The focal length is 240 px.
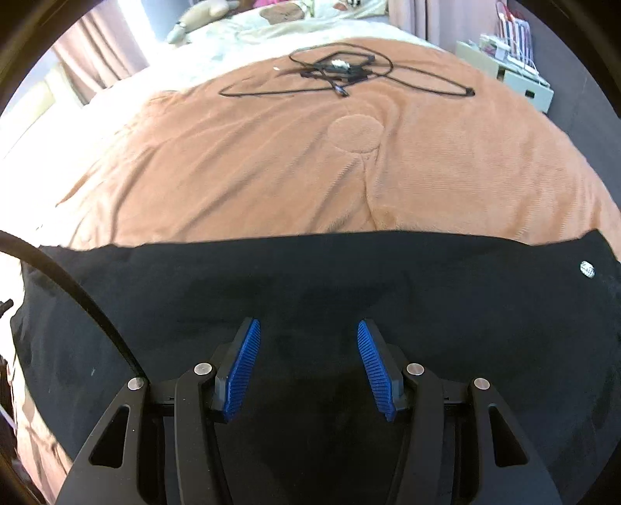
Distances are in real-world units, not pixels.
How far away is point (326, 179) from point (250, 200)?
7.0 cm

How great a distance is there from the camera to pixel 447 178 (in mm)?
185

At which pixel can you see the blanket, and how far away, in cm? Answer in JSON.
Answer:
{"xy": [271, 163], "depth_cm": 22.0}

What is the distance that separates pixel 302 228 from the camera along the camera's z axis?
18.7cm

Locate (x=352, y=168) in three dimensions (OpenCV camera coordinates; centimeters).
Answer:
(3.9, -8.2, 20.2)

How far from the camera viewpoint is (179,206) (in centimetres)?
22.2

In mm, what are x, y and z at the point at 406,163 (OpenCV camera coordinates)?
(90, -90, 197)

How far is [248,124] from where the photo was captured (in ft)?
0.830

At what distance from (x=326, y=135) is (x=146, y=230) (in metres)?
0.216

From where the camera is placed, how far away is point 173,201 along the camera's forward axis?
0.750 feet

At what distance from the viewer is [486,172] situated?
0.592ft

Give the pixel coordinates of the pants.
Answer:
(310, 280)

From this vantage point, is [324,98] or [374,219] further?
[324,98]

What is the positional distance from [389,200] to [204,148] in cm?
22.2

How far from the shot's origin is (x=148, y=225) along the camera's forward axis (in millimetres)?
222

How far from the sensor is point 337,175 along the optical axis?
0.201 metres

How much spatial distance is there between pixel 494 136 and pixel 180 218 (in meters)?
0.364
